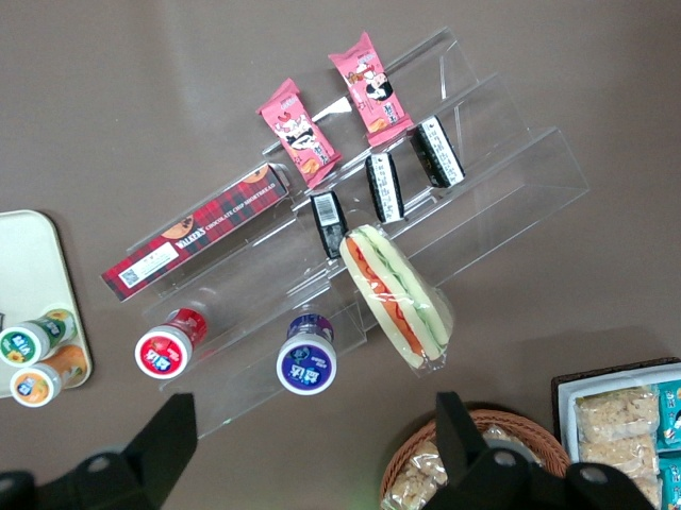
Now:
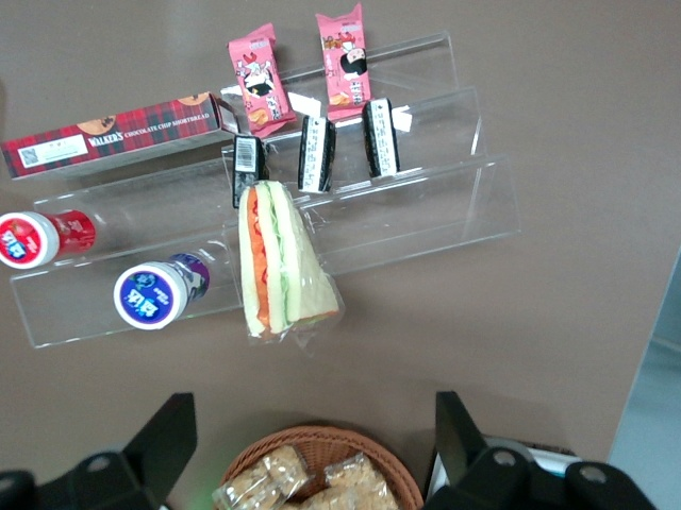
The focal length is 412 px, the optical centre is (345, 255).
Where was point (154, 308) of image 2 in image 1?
[316, 374]
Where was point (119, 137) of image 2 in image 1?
[202, 232]
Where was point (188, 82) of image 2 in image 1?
[225, 155]
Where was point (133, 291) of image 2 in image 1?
[294, 366]
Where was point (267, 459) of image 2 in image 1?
[414, 459]
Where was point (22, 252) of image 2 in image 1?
[168, 363]
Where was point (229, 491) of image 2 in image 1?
[394, 498]
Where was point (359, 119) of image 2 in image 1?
[403, 138]
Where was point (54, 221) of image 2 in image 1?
[178, 327]
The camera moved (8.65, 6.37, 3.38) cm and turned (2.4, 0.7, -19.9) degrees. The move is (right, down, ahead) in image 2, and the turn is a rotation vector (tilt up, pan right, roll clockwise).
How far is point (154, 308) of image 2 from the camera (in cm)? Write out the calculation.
Match in image 1: (316, 374)
Lens distortion: small
Without the rotation = (316, 374) rotated by (-2.4, -0.7, 19.9) degrees = (268, 375)
Disparity in x = 268 - 154 = 114 px
Pixels from centre = 268 - 345 = -77 px
Depth = (focal length * move right - pixels from centre * move ahead) / disparity = (412 * 8.65 - (-77) * 3.38) / 114 = (3563.8 - (-260.26)) / 114 = 3824.06 / 114 = 33.5 cm
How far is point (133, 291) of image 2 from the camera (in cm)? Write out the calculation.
Match in image 1: (294, 366)
Lens distortion: small
Without the rotation = (294, 366) rotated by (-2.4, -0.7, 19.9) degrees = (250, 359)
Disparity in x = 250 - 133 = 117 px
Pixels from centre = 250 - 345 = -95 px
Depth = (focal length * move right - pixels from centre * move ahead) / disparity = (412 * 8.65 - (-95) * 3.38) / 117 = (3563.8 - (-321.1)) / 117 = 3884.9 / 117 = 33.2 cm
